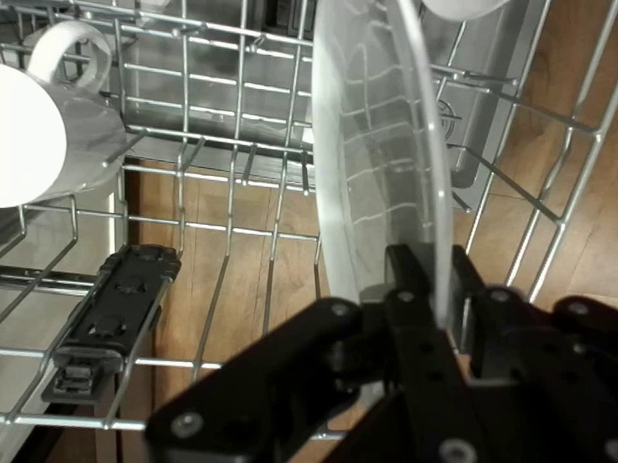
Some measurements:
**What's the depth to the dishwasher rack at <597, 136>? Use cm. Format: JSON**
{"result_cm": 24.0}

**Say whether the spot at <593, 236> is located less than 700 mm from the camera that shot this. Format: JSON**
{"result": false}

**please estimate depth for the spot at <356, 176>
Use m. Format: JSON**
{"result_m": 0.242}

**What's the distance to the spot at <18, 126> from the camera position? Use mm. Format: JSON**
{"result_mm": 280}

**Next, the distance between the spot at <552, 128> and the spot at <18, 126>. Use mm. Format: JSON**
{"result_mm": 977}

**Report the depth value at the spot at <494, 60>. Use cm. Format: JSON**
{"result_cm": 73.5}

